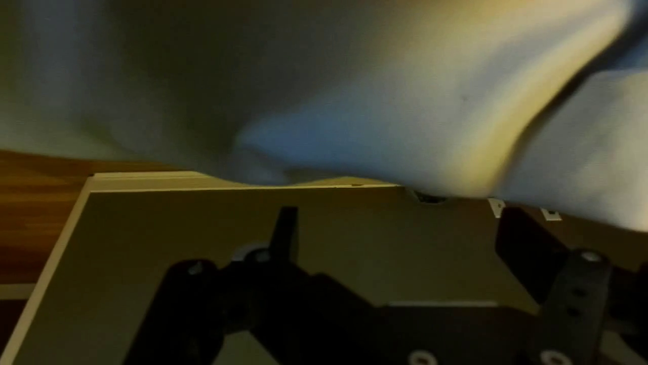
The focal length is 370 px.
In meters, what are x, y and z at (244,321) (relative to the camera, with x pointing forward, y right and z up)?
(0.116, -0.026, -0.043)

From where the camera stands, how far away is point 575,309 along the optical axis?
0.283 ft

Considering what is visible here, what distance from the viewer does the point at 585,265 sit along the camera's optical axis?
4.40 inches

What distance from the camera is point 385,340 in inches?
2.91

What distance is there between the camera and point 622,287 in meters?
0.113

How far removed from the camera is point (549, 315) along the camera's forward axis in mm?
84

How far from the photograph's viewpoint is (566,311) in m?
0.086

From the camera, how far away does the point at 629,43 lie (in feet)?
0.386

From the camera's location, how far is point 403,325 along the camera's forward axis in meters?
0.084

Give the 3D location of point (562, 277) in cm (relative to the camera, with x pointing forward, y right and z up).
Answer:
(10.0, 6.3, -2.5)

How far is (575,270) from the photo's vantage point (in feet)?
0.353
